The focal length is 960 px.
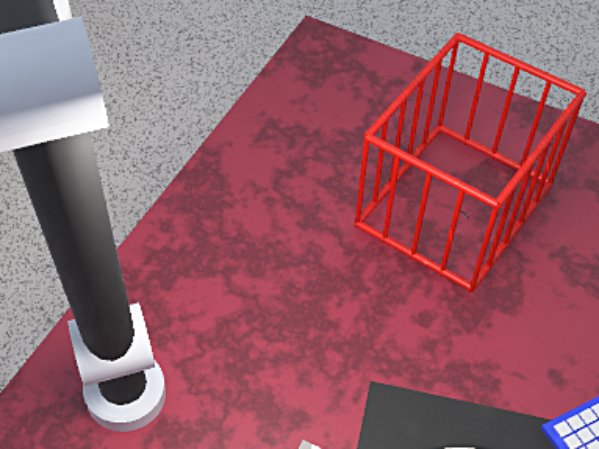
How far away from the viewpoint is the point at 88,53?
647mm

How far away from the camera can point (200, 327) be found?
4.306 ft

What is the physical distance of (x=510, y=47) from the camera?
2.58 meters

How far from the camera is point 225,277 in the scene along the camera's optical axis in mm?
1362

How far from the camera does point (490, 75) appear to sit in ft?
8.28

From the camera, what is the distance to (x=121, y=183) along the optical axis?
2.29 meters

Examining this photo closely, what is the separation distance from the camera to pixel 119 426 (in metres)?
1.20

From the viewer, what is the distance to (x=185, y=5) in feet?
8.76

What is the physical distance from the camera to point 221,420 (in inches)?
48.51

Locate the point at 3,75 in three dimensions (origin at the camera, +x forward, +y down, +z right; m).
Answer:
(0.635, -0.100, -0.198)
